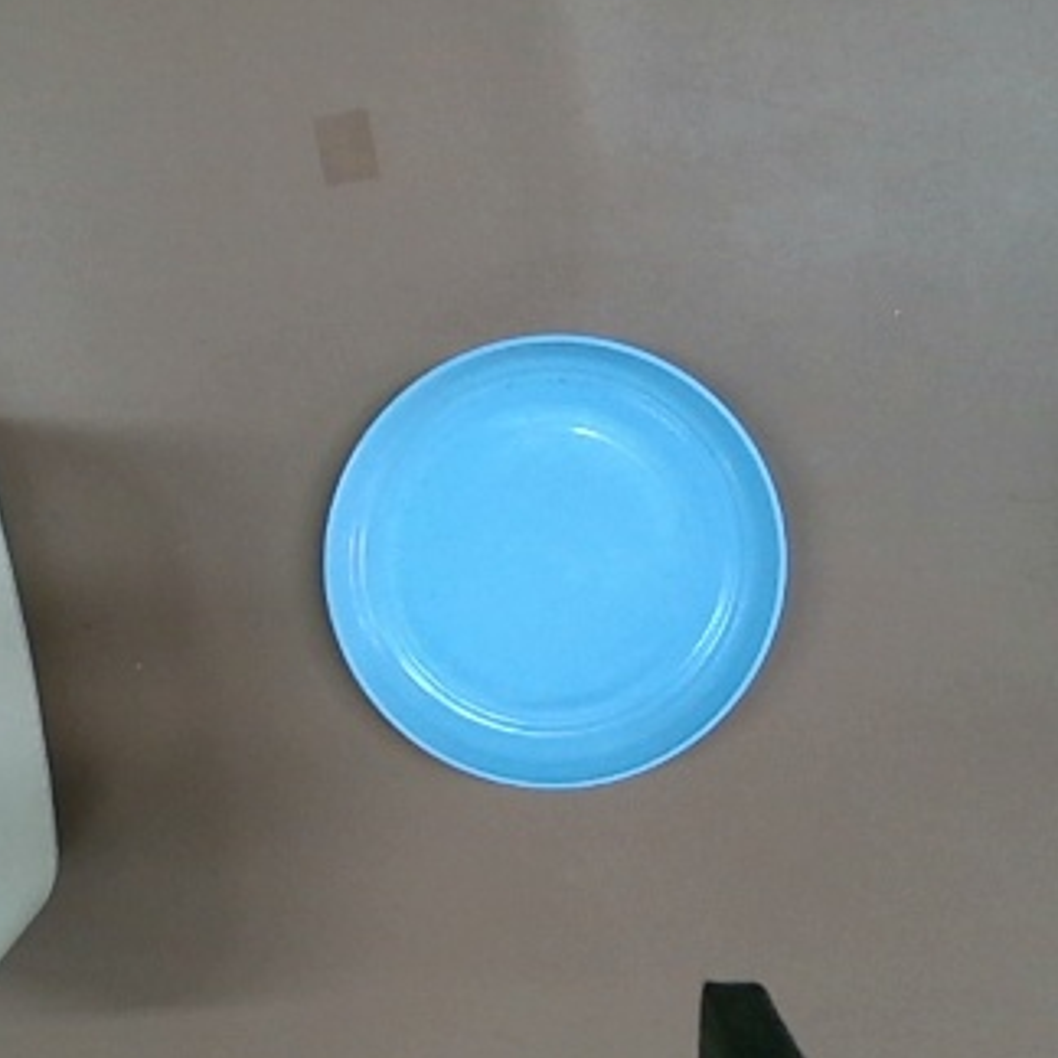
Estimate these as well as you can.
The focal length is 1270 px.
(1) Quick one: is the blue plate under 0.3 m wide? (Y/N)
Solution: Y
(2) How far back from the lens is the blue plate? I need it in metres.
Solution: From where the picture was taken, the blue plate is about 0.560 m away.
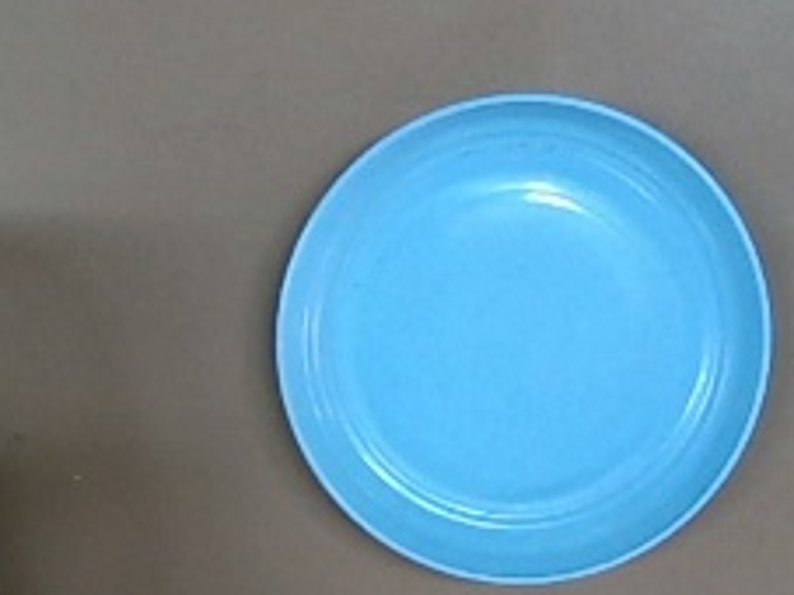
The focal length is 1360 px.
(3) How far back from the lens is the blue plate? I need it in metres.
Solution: From where the picture was taken, the blue plate is about 0.558 m away.
